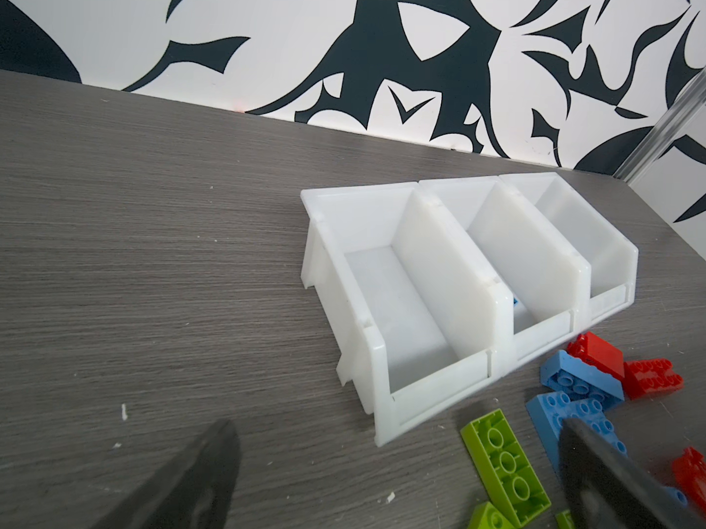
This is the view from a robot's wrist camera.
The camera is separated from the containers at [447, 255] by 289 mm.
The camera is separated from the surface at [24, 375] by 235 mm.
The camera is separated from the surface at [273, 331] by 285 mm.
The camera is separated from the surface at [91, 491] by 205 mm.
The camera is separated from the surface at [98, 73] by 465 mm.
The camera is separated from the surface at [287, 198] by 397 mm.
